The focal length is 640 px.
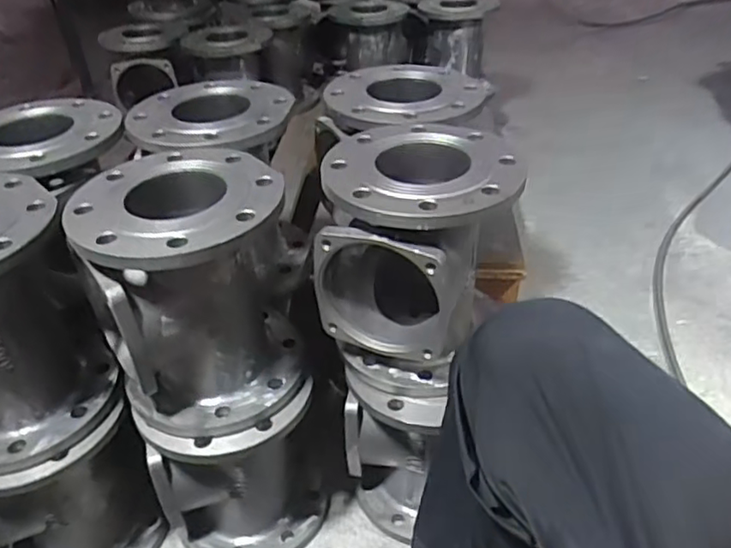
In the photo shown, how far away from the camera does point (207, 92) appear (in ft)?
2.903

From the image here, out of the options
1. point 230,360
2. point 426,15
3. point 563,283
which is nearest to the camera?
point 230,360

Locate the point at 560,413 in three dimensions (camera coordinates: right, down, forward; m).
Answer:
(0.141, 0.102, 0.464)

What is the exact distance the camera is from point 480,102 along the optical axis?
836mm

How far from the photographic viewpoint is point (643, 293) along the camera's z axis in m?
1.311

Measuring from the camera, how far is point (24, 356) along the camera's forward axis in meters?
0.677

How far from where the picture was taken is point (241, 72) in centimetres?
159.3

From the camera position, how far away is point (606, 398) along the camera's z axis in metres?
0.462

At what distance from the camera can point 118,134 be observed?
2.624 feet

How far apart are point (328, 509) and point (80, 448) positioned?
0.367m

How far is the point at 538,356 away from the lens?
481mm

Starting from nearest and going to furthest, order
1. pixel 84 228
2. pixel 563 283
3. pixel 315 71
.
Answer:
pixel 84 228 → pixel 563 283 → pixel 315 71

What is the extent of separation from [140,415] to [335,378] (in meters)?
0.449

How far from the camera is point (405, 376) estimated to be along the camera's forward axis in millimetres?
752

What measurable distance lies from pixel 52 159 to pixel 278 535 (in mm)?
563

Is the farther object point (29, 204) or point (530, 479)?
point (29, 204)

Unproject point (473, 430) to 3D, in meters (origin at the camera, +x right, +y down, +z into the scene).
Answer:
(0.083, 0.120, 0.491)

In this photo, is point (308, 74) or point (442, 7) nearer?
point (442, 7)

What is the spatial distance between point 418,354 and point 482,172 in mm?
210

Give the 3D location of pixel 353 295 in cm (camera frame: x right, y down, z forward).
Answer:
(-1.5, 2.7, 78.1)

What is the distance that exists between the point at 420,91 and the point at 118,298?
1.574 feet

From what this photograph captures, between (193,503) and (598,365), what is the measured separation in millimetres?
558

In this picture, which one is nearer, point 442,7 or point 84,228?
point 84,228
